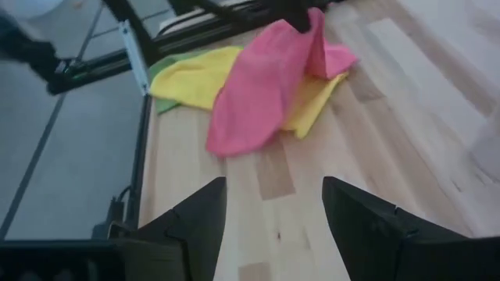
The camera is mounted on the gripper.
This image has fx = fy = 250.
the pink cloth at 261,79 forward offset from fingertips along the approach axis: 31.9 cm
